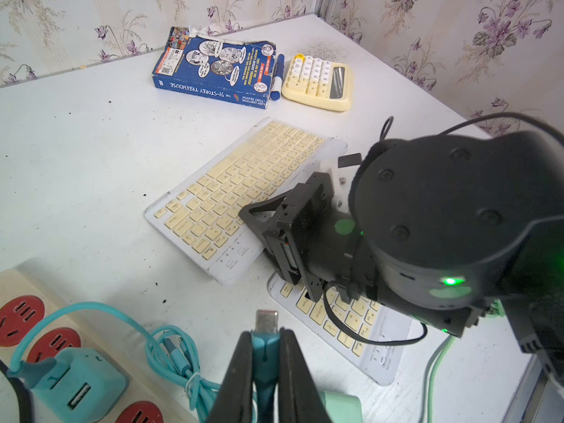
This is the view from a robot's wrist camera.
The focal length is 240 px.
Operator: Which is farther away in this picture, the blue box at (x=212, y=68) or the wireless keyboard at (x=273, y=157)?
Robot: the blue box
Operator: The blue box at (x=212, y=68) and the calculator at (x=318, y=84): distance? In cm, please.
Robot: around 19.2 cm
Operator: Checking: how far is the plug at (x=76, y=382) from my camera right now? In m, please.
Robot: around 0.145 m
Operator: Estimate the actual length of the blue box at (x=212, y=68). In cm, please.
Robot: around 19.5 cm
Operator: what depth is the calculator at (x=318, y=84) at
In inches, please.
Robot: around 17.2 in
